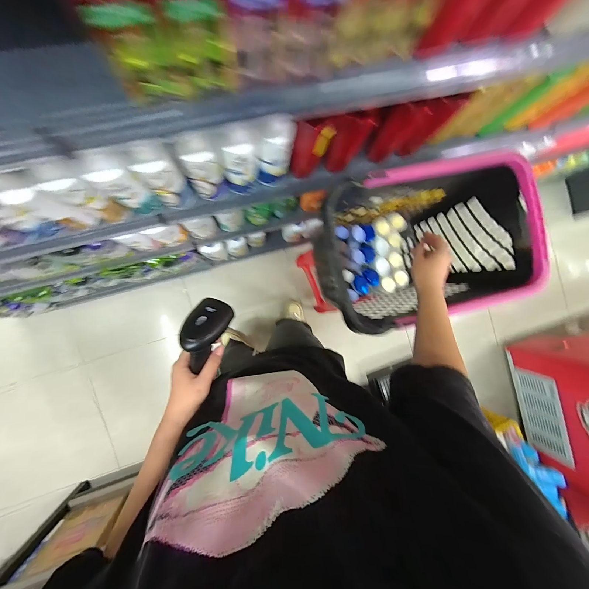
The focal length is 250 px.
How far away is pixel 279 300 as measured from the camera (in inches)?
60.16

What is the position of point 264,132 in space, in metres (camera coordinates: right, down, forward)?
(-0.058, -0.307, 0.468)

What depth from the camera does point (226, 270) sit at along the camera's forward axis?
139.1 cm

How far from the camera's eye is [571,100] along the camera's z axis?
2.078ft

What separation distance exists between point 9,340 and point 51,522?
2.899 ft

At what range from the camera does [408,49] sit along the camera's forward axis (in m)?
0.336

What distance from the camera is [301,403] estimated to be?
0.326 meters

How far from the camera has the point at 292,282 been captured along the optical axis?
147.1cm

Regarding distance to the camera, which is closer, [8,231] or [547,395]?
[8,231]

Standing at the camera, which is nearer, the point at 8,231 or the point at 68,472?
the point at 8,231

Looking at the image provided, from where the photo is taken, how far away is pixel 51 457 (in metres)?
1.448

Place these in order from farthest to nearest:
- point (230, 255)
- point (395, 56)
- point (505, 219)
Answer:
1. point (230, 255)
2. point (505, 219)
3. point (395, 56)

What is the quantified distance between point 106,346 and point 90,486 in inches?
28.39

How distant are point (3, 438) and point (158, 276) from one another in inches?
50.64

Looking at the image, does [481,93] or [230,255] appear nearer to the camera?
[481,93]

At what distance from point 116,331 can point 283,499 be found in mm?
1702

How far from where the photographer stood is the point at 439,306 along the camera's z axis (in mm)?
473

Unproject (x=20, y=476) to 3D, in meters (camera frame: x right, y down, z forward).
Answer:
(-1.512, 1.003, 1.366)

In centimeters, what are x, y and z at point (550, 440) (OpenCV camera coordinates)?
(150.5, 85.7, 145.8)

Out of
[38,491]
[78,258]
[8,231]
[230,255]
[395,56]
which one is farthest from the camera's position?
[38,491]

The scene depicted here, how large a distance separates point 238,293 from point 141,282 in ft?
1.654

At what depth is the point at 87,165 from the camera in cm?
41.5

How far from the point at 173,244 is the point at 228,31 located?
30.93 inches
